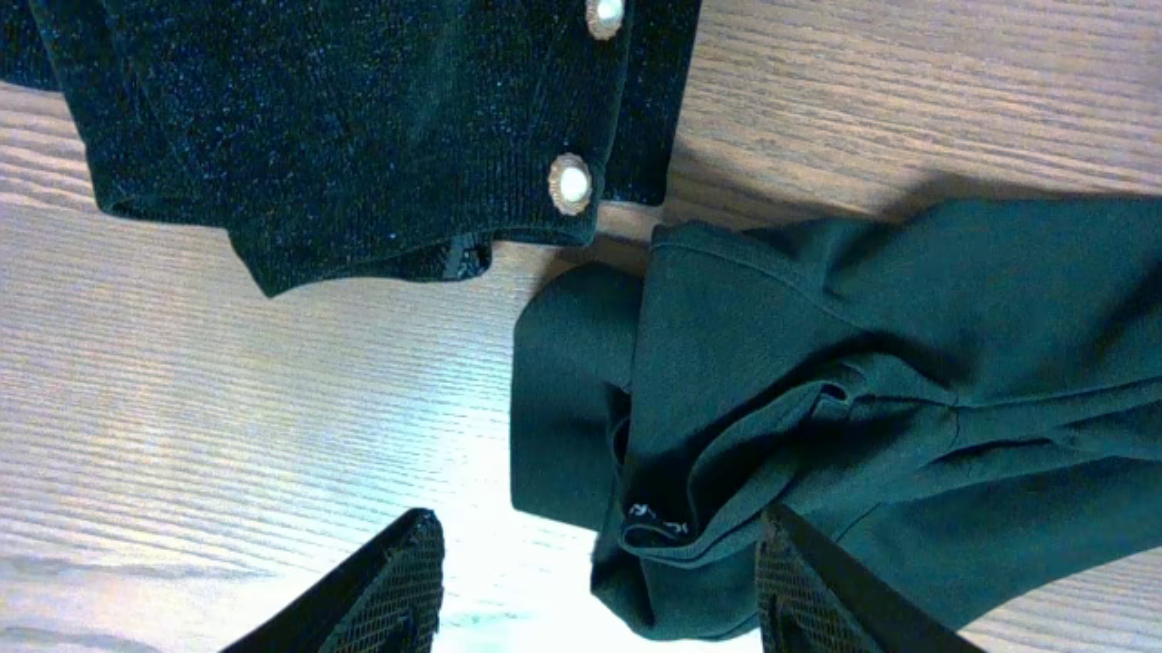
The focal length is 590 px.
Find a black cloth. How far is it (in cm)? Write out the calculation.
Pixel: (345, 127)
Endpoints: (88, 146), (670, 146)
Span in the image = 670 − 88 = 582 px
Physical span ≈ 25.5 cm
Distance = focal length × physical span ÷ span in the image = 590 × 25.5 ÷ 582 = 25.9 cm
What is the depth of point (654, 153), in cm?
28.7
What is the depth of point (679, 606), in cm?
26.1
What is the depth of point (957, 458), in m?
0.272
